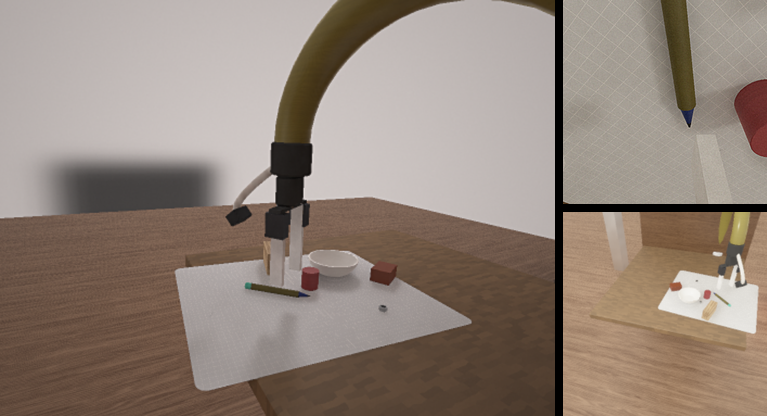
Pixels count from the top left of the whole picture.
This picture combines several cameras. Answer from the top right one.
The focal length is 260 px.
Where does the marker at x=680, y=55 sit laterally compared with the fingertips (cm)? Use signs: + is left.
-2.8
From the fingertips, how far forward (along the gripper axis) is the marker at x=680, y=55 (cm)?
4.1
